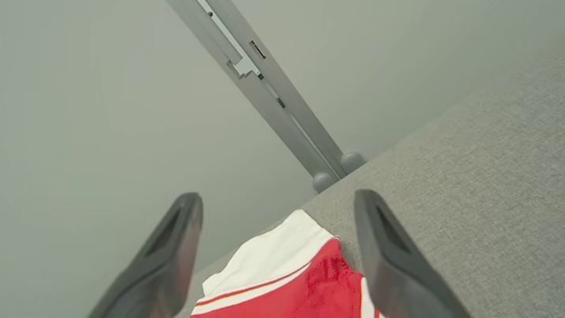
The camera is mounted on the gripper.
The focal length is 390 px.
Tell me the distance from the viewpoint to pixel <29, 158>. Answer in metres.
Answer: 0.688 m
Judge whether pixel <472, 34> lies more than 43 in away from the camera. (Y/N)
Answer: N
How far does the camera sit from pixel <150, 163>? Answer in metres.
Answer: 0.709 m
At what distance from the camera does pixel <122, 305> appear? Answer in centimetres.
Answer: 7.0 cm
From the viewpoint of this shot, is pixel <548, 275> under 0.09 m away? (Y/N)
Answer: N
